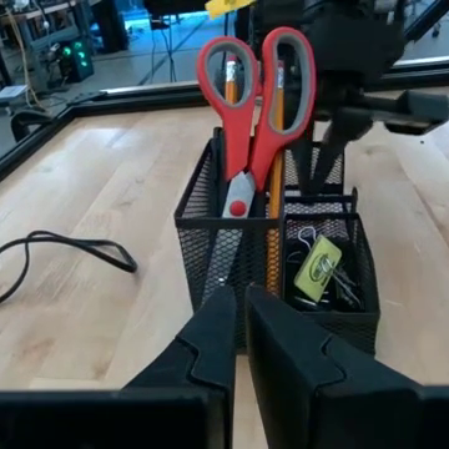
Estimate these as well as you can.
1. Is the red-handled scissors less than 20 cm from the gripper's fingertips? Answer yes or no.
yes
